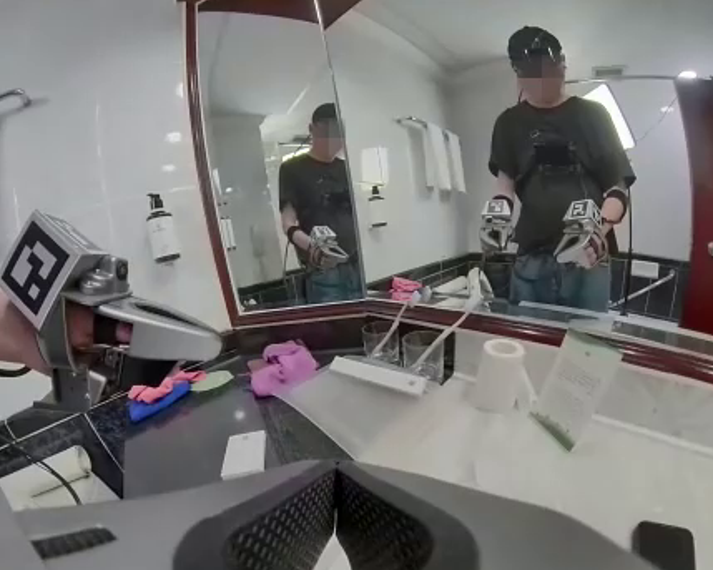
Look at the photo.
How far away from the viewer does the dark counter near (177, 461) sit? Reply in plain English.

Depth: 28.5cm.

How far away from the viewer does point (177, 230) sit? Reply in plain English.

Depth: 55.6cm.

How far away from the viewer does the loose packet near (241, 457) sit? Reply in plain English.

Depth: 28.7cm.

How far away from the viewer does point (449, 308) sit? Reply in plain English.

Depth: 46.0cm.

